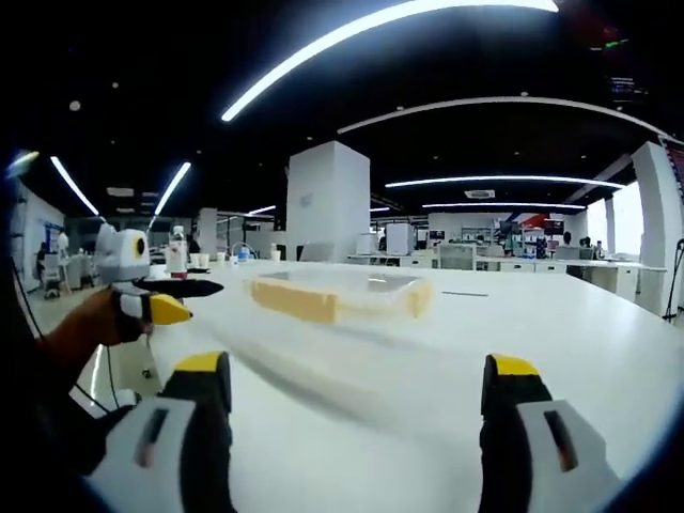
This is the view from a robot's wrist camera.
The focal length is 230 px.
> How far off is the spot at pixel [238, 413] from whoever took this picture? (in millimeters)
116
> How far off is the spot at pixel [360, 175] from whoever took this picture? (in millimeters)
3876
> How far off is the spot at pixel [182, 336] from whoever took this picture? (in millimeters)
222
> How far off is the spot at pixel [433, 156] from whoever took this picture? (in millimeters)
3867
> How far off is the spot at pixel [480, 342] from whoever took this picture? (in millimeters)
232
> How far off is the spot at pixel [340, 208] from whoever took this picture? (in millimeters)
3440
